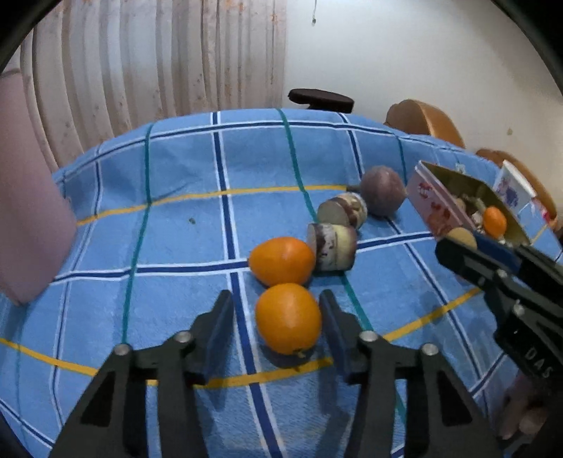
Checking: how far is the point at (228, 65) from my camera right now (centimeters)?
The camera is 107.8 cm from the point at (228, 65).
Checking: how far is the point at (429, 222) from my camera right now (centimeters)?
Maybe 19.6 cm.
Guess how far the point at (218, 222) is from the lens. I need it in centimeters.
Approximately 18.0 cm.
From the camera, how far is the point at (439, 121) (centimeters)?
Somewhere near 86.7 cm.
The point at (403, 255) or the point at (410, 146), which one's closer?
Going with the point at (403, 255).
